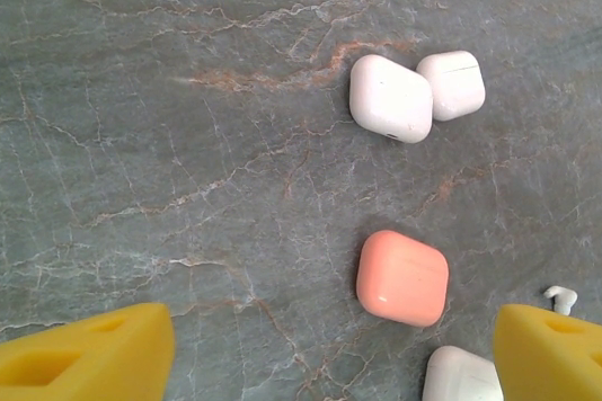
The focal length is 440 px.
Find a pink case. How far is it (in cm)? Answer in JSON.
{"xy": [404, 272], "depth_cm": 23.1}
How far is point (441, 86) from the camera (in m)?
0.284
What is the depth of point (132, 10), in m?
0.189
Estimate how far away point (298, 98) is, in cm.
23.5
